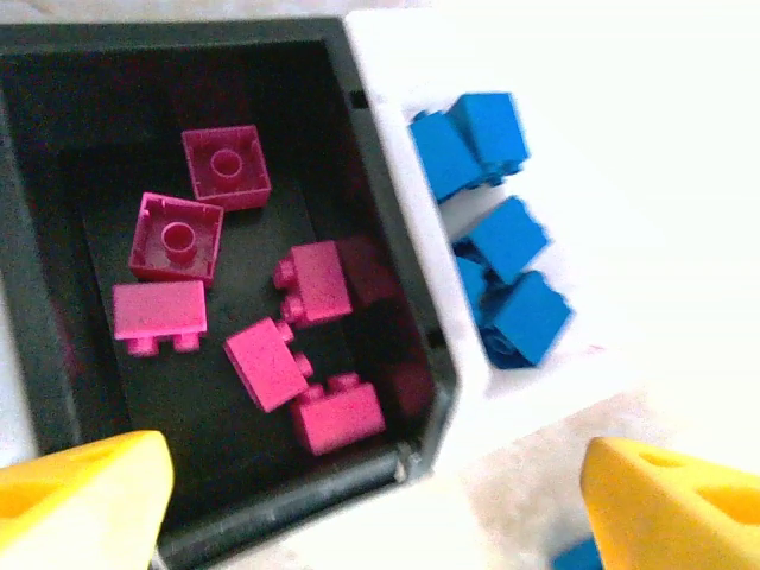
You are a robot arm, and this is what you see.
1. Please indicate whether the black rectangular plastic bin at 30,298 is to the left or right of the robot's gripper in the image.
Left.
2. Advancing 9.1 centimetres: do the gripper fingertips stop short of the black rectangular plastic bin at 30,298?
No.
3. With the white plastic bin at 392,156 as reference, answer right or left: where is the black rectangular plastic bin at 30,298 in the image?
Left.
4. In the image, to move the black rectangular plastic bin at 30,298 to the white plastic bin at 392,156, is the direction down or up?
Up.
